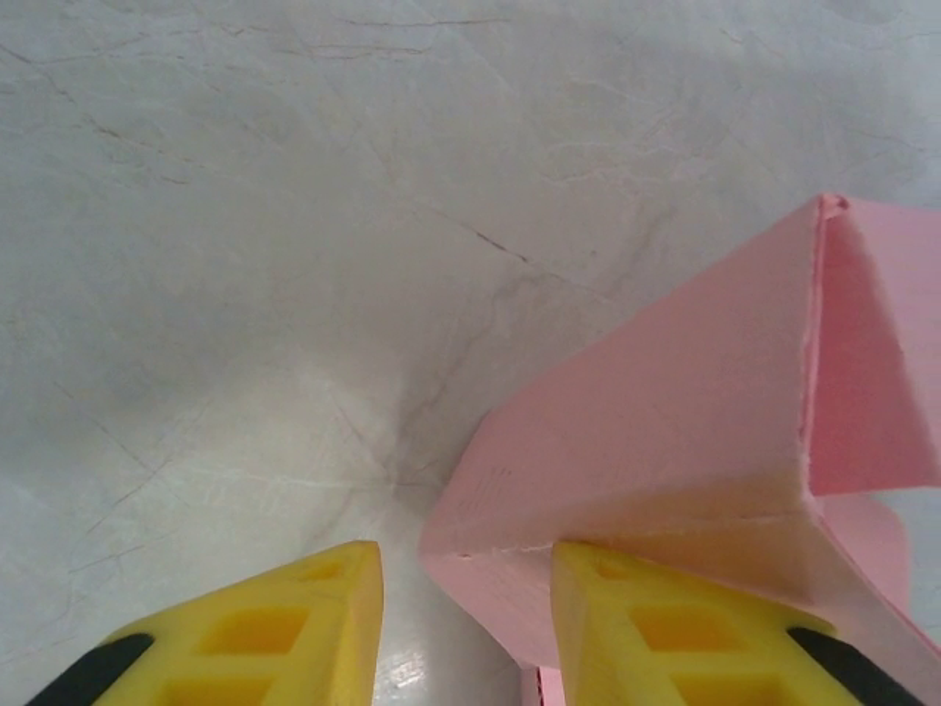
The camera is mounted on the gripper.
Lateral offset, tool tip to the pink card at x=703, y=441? That's 2.8 centimeters right.
